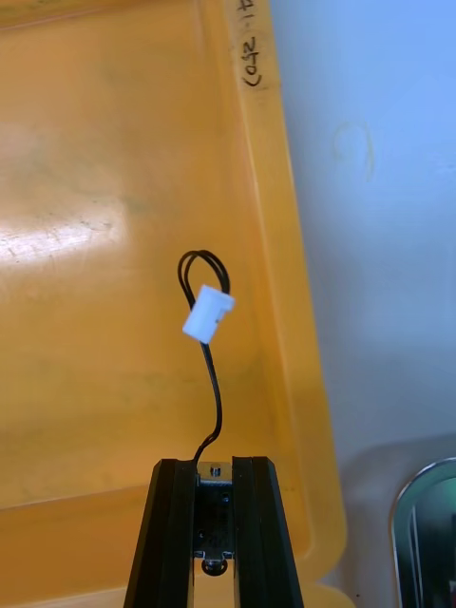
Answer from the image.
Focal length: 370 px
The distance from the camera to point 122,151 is 0.201 m.
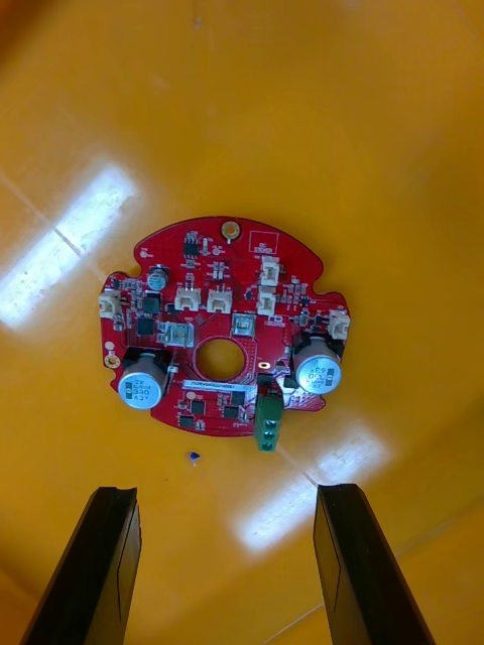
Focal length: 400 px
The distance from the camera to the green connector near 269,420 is 0.146 m.
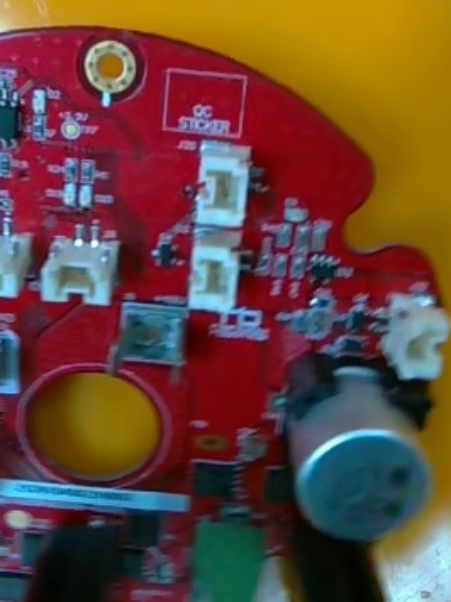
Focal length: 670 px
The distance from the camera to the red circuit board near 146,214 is 0.082 m.
